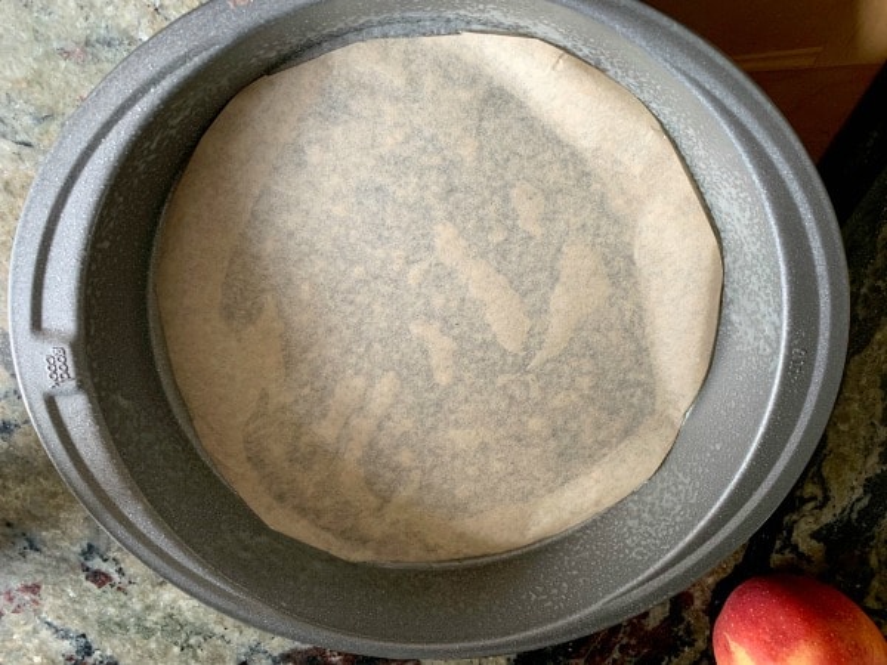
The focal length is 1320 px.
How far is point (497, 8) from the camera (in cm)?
48.9
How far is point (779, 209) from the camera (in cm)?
48.4
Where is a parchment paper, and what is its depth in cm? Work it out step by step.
Position in the image: (435, 296)
Opposite edges: (164, 331), (719, 260)
Span in the image = √((719 - 164)² + (331 - 260)²) = 560 px
Real span ≈ 22.3 cm
Depth = focal length · real span / span in the image = 1320 · 22.3 / 560 = 52.6 cm
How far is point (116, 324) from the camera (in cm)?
52.0
